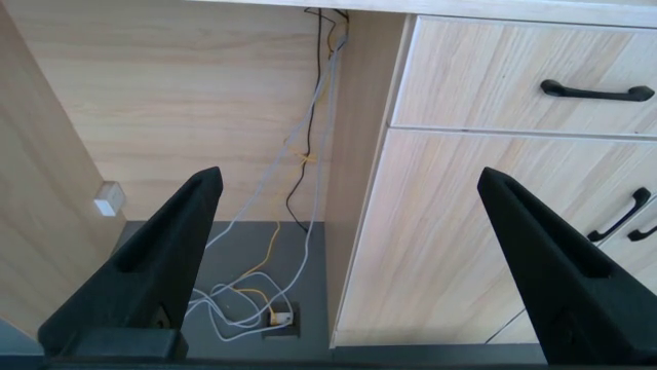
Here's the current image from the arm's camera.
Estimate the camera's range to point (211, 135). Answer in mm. Approx. 1013 millimetres
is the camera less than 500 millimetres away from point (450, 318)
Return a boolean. False
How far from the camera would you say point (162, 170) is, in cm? Approx. 111.0 centimetres
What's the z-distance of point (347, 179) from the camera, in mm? Approx. 700 millimetres
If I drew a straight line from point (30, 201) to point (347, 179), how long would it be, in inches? Approx. 30.0 inches
